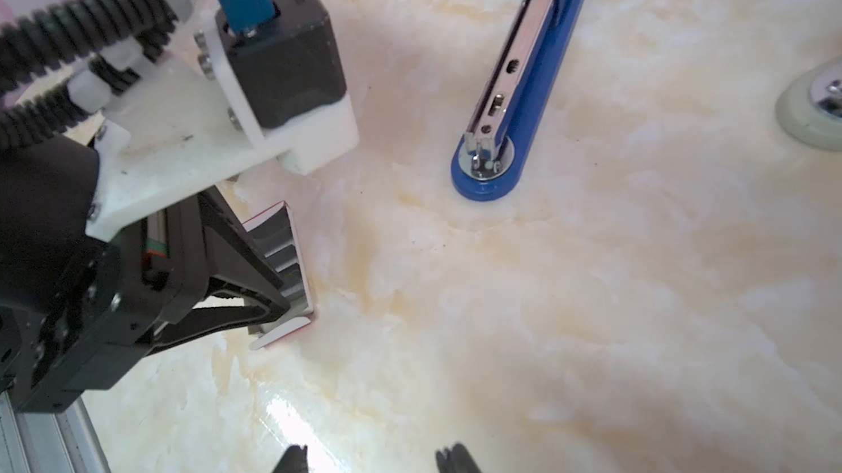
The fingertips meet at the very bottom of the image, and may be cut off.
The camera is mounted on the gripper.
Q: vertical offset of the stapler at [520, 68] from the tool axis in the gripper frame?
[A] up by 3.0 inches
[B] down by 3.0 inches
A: A
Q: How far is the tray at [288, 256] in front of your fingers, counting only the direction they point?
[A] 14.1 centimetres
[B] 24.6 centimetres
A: A
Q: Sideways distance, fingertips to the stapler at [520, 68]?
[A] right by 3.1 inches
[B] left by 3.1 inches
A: A
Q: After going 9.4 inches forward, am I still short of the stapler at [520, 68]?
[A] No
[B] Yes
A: A
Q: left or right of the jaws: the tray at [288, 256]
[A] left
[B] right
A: A
